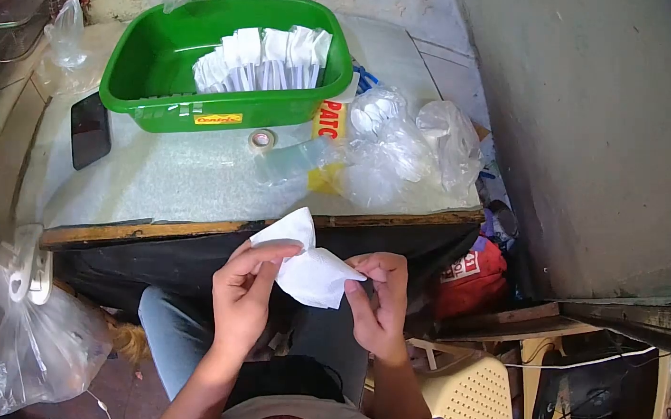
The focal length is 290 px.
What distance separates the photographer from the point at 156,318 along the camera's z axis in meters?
0.522

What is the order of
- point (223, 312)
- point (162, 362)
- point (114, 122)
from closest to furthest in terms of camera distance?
point (223, 312), point (114, 122), point (162, 362)

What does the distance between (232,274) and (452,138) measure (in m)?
0.444

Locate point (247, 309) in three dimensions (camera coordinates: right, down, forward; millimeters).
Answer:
(-83, 94, 255)

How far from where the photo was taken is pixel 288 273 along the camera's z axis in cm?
28.3

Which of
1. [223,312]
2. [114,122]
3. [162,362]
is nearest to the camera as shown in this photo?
[223,312]

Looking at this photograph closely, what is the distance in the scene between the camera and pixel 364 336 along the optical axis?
0.271 m

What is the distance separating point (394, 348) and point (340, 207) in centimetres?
23.0

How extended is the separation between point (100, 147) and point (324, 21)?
46.1 cm

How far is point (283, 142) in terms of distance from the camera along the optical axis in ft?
1.552

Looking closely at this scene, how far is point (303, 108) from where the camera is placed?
46.3 cm

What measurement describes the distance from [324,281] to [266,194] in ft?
0.652

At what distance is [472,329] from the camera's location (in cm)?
103.7

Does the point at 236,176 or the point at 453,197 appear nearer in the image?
the point at 236,176

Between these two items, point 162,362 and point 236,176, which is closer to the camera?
point 236,176

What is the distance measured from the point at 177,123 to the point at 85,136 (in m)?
0.234

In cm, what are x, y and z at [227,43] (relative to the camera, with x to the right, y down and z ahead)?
(-17.1, -28.3, 40.4)

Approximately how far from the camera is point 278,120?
46.8cm

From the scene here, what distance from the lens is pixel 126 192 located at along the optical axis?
0.369m

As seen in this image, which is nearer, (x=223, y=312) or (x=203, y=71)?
(x=223, y=312)

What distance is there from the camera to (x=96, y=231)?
32.8 cm

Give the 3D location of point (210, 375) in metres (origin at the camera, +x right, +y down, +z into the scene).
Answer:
(-0.133, 0.175, 0.253)

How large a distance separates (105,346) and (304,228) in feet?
2.209
